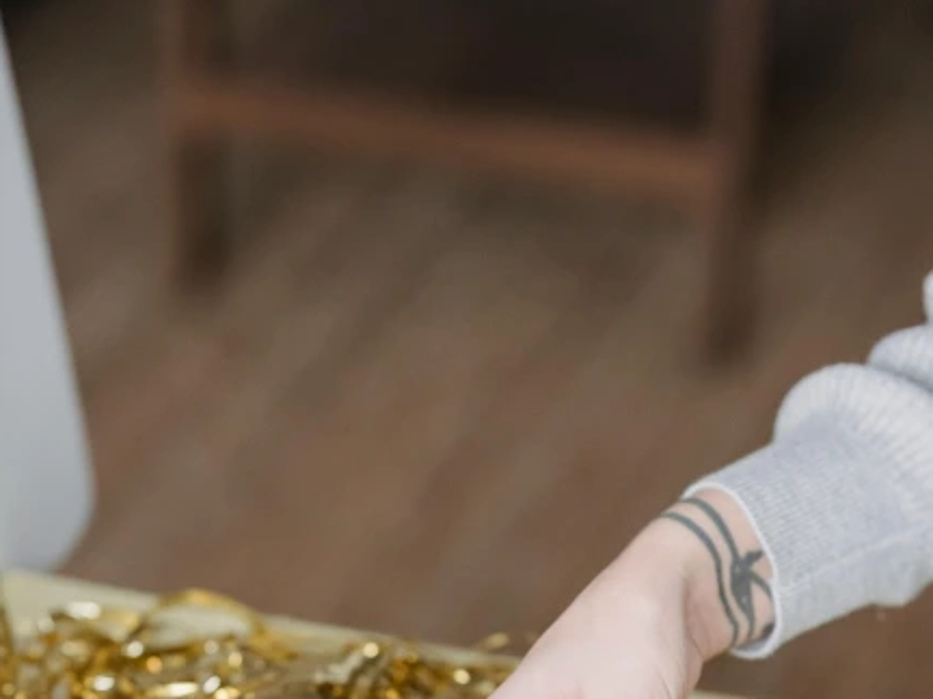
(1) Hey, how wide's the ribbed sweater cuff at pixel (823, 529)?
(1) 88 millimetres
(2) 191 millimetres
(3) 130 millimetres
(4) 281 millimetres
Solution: (1)
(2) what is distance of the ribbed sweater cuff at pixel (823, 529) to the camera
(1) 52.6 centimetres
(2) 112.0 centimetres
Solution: (2)
